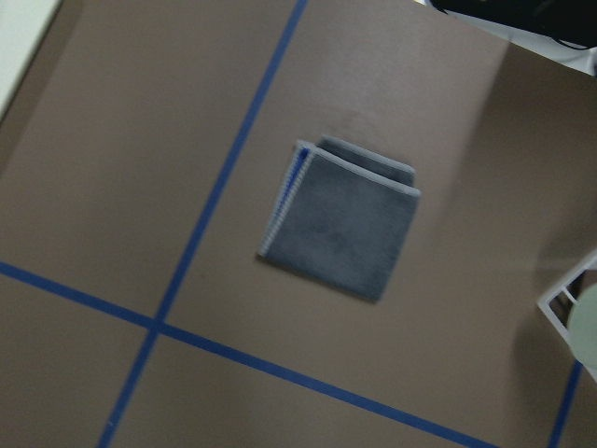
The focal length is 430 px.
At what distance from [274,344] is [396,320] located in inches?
4.69

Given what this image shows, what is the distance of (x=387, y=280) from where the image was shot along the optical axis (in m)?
0.413

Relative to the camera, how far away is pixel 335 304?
410 millimetres

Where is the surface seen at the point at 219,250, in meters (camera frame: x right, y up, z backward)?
(-0.074, -0.026, -0.402)

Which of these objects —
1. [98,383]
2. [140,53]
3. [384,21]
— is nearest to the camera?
[98,383]

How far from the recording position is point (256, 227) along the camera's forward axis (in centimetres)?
40.4

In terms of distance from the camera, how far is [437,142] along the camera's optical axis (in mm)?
432

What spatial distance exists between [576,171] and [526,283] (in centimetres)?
13.0

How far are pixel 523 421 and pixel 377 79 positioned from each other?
14.38 inches

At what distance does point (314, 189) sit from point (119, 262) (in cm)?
19.0

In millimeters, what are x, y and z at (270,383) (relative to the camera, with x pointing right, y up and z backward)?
(-27, -148, -398)

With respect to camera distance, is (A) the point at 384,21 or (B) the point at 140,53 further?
(A) the point at 384,21

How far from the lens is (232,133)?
0.411 meters

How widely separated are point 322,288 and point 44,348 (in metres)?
0.254

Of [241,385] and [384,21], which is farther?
[384,21]

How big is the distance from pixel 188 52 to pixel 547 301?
0.426m

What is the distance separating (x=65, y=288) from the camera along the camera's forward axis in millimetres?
385

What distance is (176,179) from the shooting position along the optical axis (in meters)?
0.403

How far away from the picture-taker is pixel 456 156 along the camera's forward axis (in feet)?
1.420

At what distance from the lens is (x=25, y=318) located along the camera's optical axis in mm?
381

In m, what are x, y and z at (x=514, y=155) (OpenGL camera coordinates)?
(0.219, 0.069, -0.439)

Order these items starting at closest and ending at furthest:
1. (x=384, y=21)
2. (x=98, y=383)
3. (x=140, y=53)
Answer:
1. (x=98, y=383)
2. (x=140, y=53)
3. (x=384, y=21)
